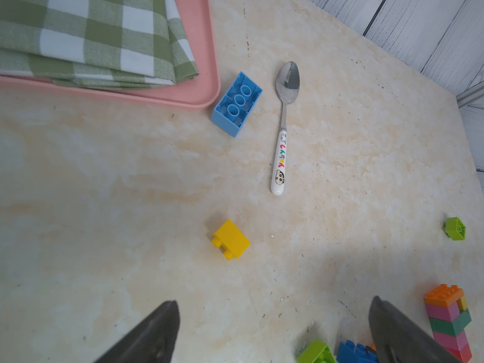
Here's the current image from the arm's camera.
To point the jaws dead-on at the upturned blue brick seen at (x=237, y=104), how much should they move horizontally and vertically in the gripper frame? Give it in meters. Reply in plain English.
To center the upturned blue brick seen at (x=237, y=104) on the tool axis, the gripper moves 0.03 m left and 0.07 m up.
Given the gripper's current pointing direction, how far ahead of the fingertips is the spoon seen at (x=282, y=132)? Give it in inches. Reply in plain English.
In the pointing direction, the distance still to close between the jaws and the spoon seen at (x=282, y=132) is 8 in.
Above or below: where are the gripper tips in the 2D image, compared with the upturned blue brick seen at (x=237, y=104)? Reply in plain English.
In the 2D image, the gripper tips are below the upturned blue brick seen at (x=237, y=104).
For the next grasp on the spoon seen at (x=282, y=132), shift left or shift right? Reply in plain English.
The side of the gripper that the spoon seen at (x=282, y=132) is on is the right.
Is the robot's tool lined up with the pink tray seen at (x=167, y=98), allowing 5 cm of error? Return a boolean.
false
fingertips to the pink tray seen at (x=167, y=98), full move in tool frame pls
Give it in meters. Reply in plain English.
In gripper coordinates, the offset from the fingertips to the pink tray seen at (x=167, y=98) is 0.10 m left, 0.07 m up and 0.16 m forward.
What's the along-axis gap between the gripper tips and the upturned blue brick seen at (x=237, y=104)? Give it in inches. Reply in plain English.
The fingertips would draw level with the upturned blue brick seen at (x=237, y=104) after a forward move of 7 in.
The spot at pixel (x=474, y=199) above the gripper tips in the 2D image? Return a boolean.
True.
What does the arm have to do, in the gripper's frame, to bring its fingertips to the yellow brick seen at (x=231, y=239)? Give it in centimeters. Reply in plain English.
The fingertips will meet the yellow brick seen at (x=231, y=239) after a gripper-frame move of 4 cm left, 4 cm down and 9 cm forward.
